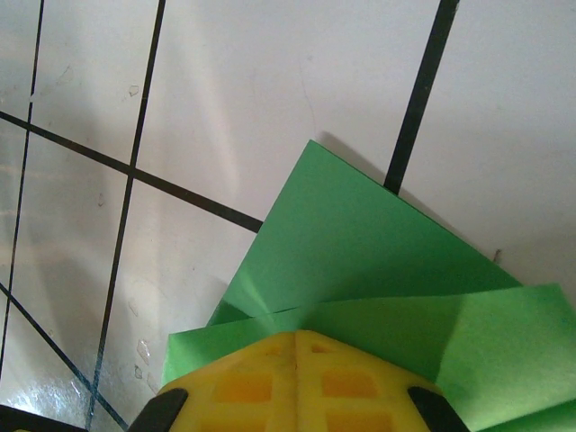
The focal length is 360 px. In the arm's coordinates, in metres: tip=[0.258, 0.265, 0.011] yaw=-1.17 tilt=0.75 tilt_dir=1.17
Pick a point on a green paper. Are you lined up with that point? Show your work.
Green paper: at (338, 238)
Spot straight below the gripper: (302, 347)
Offset right in the image ≈ 0.013 m
Offset up in the image ≈ 0.029 m
Image right, in the arm's axes = (cos(yaw), sin(yaw)) = (cos(-1.17), sin(-1.17)) = (0.390, -0.921)
Image up, in the arm's axes = (-sin(yaw), cos(yaw)) = (0.921, 0.390)
Move = offset right · image right + offset up · image up = 0.013 · (0.390, -0.921) + 0.029 · (0.921, 0.390) = (0.032, -0.001) m
Target = tip + move = (0.258, 0.265) + (0.032, -0.001) = (0.290, 0.264) m
Distance to move = √(0.032² + (-0.001)²) = 0.032 m
Lined up (within 0.02 m)? 0.032 ≥ 0.02, so no
